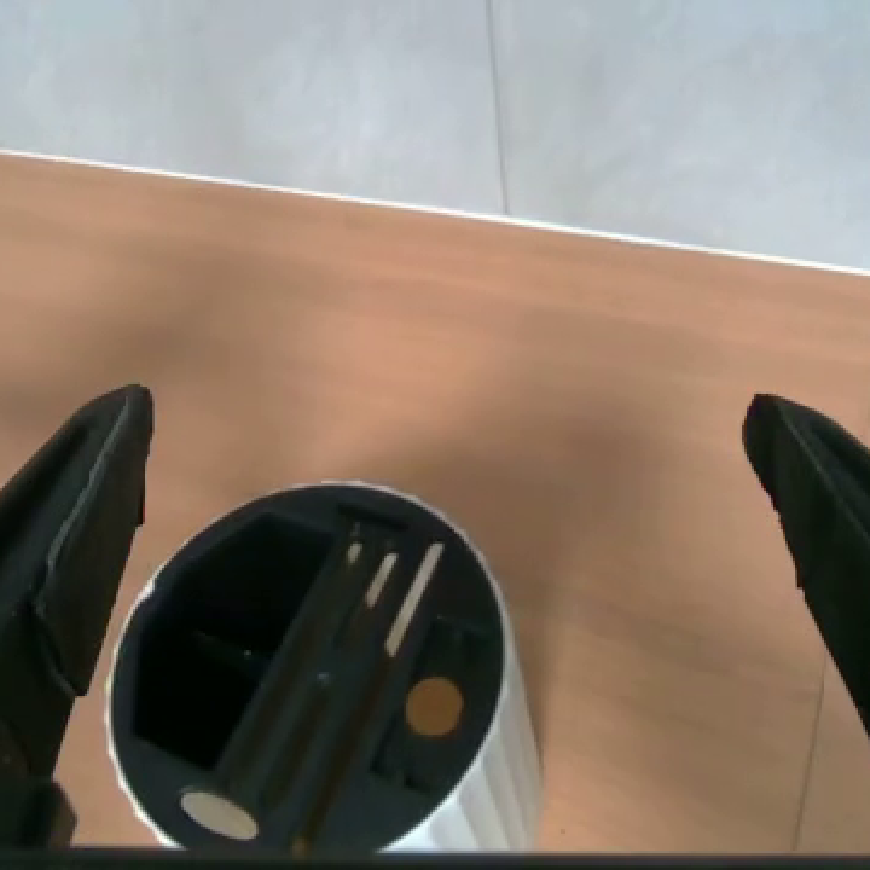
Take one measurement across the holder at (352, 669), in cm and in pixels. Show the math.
True size ≈ 14.2 cm
Edges: (114, 669), (506, 669)
Apparent size = 506 - 114 = 392 px
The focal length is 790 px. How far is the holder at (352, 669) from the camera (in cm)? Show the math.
Depth = focal length · true size / apparent size = 790 · 14.2 / 392 = 28.6 cm
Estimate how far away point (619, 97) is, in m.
0.582
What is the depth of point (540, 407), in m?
0.613
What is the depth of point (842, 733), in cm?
42.5
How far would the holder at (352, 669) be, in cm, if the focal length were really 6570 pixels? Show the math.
Depth = focal length · true size / apparent size = 6570 · 14.2 / 392 = 238.0 cm
